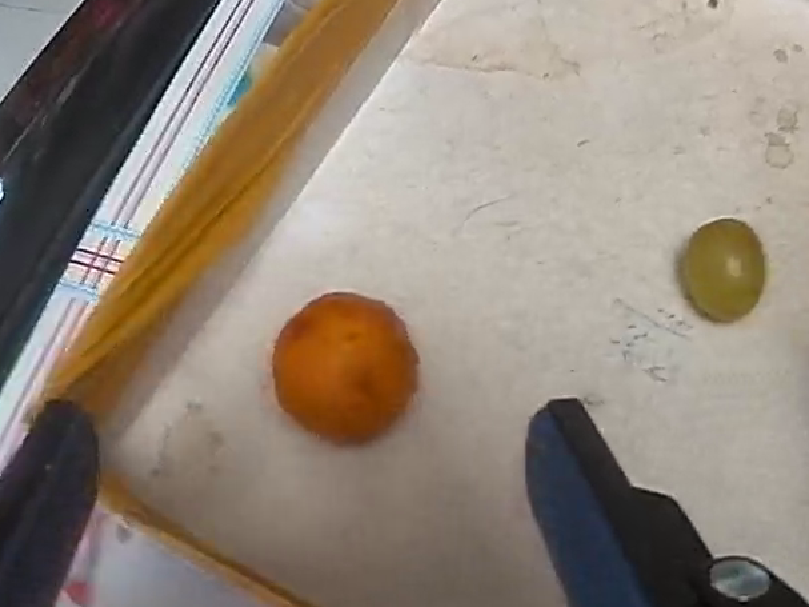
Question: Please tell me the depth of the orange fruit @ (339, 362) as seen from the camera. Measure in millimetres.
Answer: About 165 mm from the camera.

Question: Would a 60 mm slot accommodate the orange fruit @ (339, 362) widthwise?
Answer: Yes

